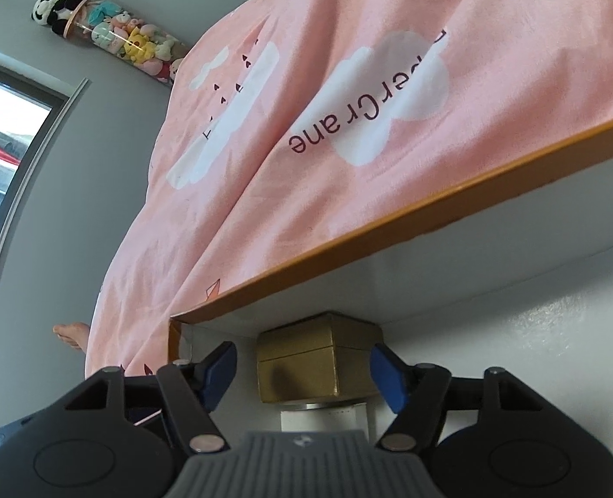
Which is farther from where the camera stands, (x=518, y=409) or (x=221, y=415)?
(x=221, y=415)

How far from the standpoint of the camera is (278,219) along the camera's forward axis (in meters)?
0.281

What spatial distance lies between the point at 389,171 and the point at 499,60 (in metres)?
0.120

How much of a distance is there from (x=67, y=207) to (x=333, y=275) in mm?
1433

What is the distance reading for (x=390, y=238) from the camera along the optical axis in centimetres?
10.3

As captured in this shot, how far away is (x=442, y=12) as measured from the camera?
0.193 metres

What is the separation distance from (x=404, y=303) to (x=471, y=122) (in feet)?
0.418

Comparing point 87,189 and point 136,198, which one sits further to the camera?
point 136,198

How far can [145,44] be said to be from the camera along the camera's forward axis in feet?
4.456

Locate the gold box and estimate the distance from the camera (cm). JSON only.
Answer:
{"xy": [316, 362], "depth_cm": 16.0}

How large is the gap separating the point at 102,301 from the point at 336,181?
0.375 metres

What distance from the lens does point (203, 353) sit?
0.574 feet

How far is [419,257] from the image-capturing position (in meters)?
0.118

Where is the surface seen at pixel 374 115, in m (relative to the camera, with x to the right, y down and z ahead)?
(0.056, -0.111, 0.251)

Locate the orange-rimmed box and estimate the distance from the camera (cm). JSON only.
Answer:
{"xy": [418, 205], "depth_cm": 8.9}

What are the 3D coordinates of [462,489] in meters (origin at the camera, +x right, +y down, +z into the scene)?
(0.027, 0.040, 0.039)

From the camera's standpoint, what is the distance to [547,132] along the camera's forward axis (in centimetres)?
15.1

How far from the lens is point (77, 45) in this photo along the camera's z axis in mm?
1220

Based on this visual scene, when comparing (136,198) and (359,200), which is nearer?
(359,200)
